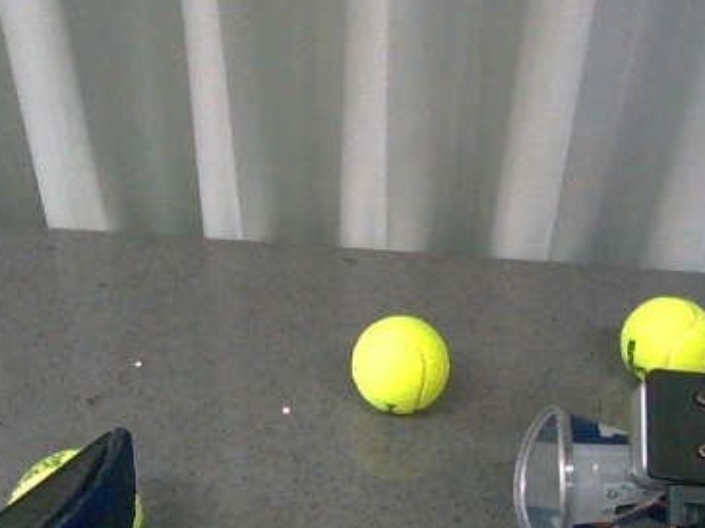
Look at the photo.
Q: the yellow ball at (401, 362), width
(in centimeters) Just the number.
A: 6.5
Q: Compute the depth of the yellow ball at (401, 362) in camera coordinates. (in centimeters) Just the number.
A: 51.6
